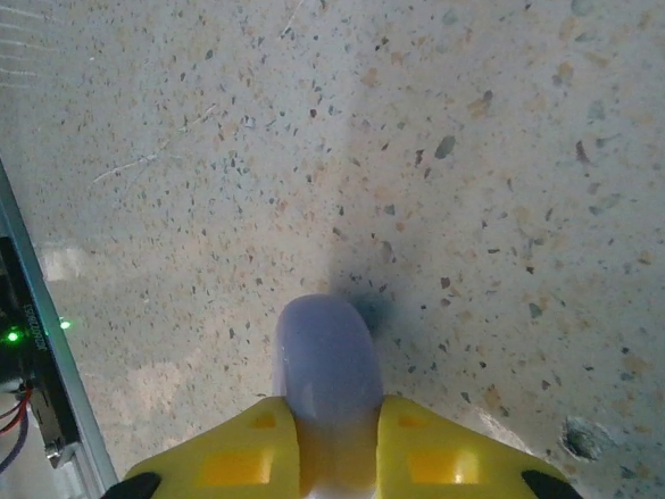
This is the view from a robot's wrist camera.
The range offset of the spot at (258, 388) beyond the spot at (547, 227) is 7 cm.
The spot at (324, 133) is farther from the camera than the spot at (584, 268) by 4 cm.
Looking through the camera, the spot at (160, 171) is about 18 cm away.
